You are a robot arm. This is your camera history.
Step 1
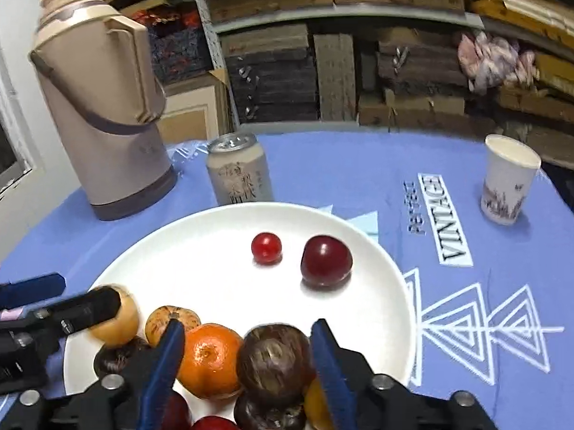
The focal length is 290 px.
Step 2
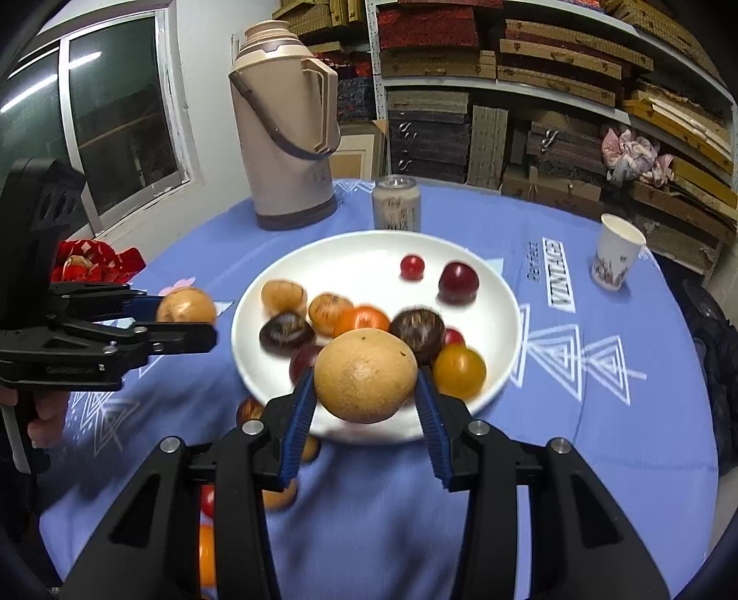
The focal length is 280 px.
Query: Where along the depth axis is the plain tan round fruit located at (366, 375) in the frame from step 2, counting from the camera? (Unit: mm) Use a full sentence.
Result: The camera sees the plain tan round fruit located at (366, 375) in the frame from step 2 at a depth of 102 mm.
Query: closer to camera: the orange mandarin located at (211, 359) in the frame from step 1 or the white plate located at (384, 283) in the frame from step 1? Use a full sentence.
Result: Of the white plate located at (384, 283) in the frame from step 1 and the orange mandarin located at (211, 359) in the frame from step 1, the one nearer the lens is the orange mandarin.
